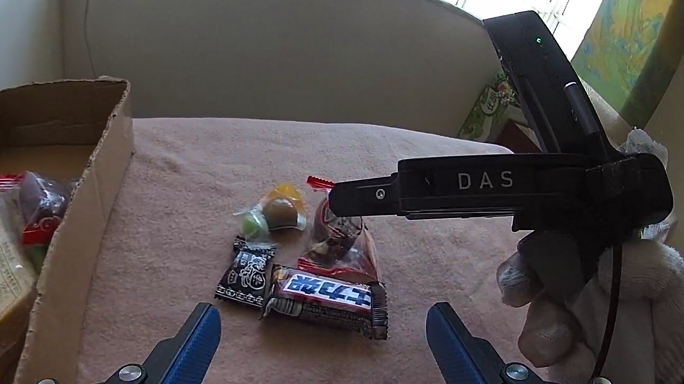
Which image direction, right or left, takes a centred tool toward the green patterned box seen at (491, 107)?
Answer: right
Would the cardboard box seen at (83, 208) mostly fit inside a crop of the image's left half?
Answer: yes
